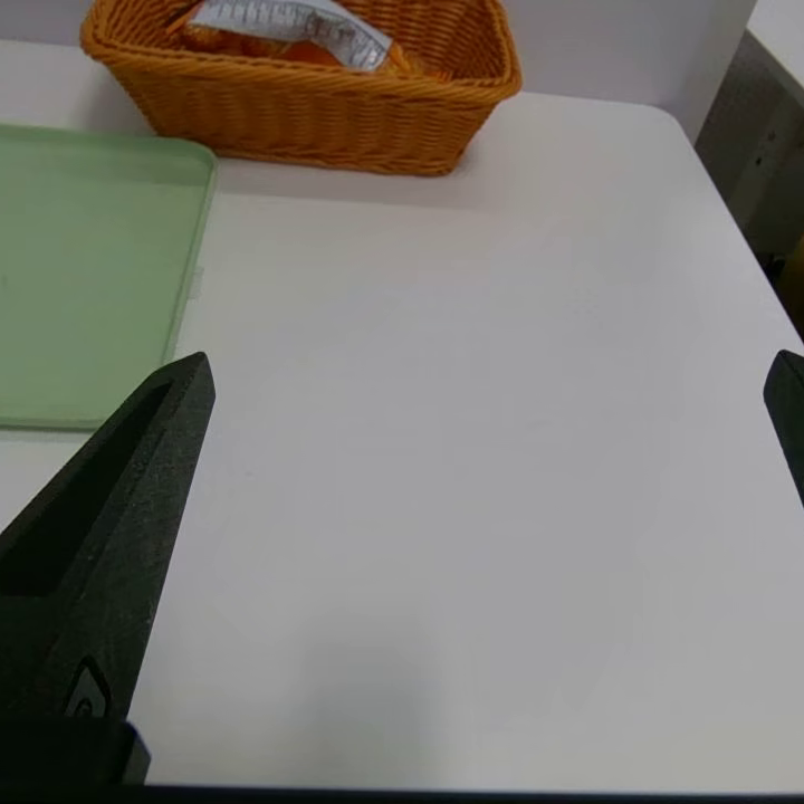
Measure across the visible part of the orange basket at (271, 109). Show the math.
Actual size ≈ 26.3 cm
Edges: (124, 87), (518, 87)
Size in the image = 518 − 124 = 394 px
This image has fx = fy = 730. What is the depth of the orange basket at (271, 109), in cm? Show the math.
Depth = focal length × actual size / size in the image = 730 × 26.3 / 394 = 48.7 cm
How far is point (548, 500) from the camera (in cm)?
37.3
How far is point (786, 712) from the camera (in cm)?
31.6
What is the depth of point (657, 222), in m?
0.558
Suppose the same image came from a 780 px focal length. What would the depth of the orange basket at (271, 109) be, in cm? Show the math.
Depth = focal length × actual size / size in the image = 780 × 26.3 / 394 = 52.1 cm
